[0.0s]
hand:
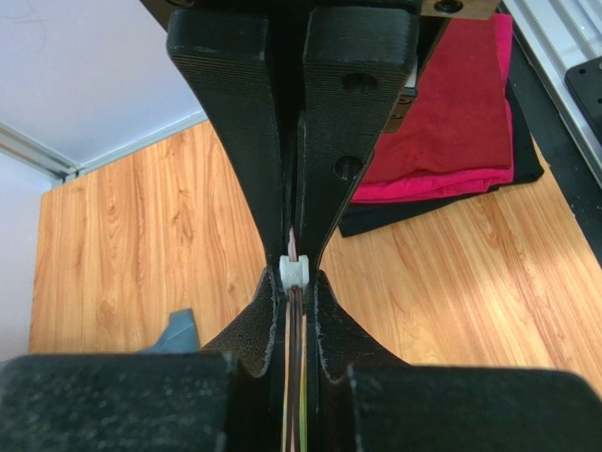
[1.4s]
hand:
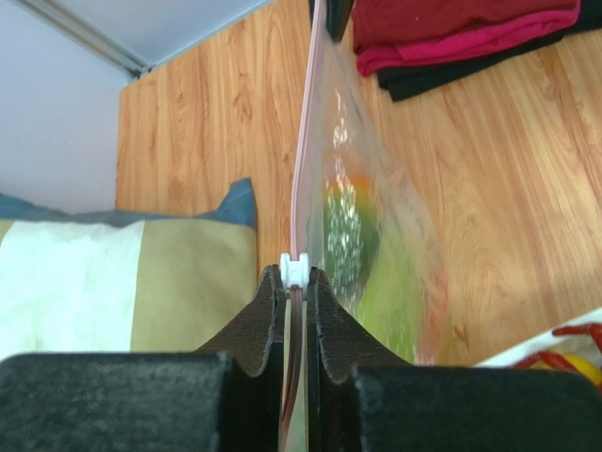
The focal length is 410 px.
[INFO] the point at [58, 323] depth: 38 cm
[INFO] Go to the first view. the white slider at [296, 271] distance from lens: 13 cm
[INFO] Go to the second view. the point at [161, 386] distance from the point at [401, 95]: 47 cm
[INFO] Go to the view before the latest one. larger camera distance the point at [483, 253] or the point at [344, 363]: the point at [483, 253]
